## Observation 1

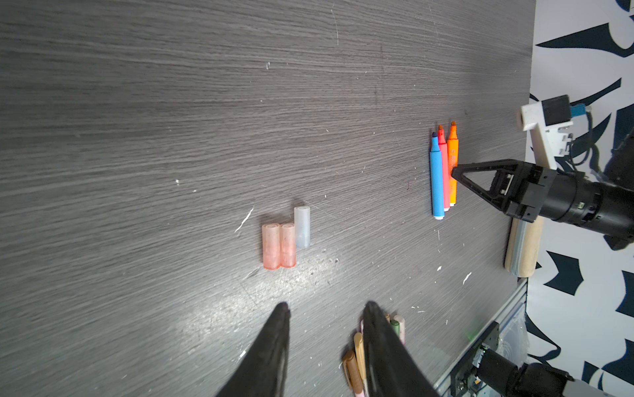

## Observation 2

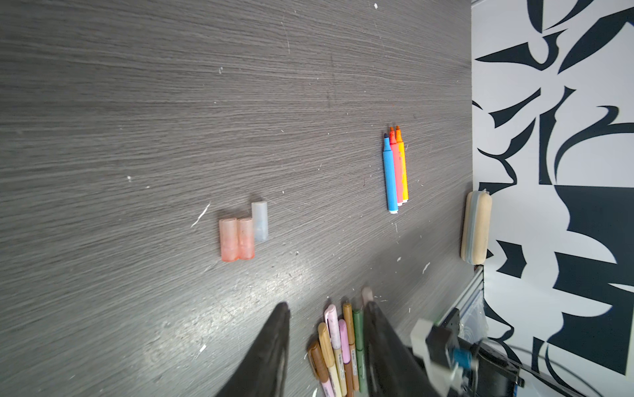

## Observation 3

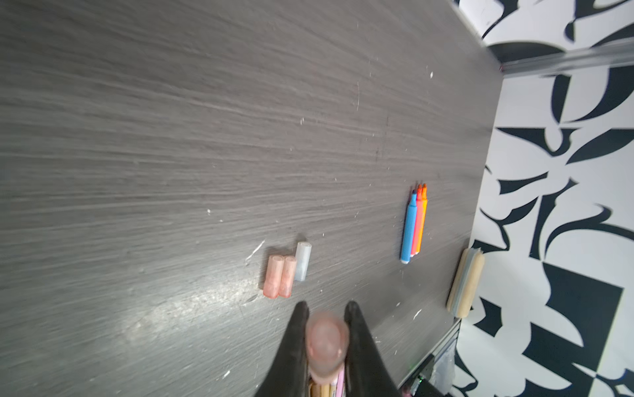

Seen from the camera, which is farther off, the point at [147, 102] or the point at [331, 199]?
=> point at [331, 199]
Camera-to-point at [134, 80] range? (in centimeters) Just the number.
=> 13.6
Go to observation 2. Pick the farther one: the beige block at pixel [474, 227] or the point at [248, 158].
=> beige block at pixel [474, 227]
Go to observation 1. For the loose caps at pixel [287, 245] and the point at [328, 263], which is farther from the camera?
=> point at [328, 263]
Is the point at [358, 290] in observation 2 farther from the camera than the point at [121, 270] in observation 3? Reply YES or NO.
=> YES
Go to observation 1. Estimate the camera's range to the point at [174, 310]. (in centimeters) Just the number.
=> 16.9
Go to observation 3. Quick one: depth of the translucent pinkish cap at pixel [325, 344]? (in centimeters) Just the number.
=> 6.9
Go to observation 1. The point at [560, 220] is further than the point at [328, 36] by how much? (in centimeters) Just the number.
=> 7.5
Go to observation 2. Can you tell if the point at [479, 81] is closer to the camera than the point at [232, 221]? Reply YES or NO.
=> NO
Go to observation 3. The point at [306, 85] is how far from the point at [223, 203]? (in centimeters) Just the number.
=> 12.7
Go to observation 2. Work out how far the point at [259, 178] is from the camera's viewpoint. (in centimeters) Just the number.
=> 23.2
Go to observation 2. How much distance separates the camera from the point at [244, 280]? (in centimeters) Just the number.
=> 22.7
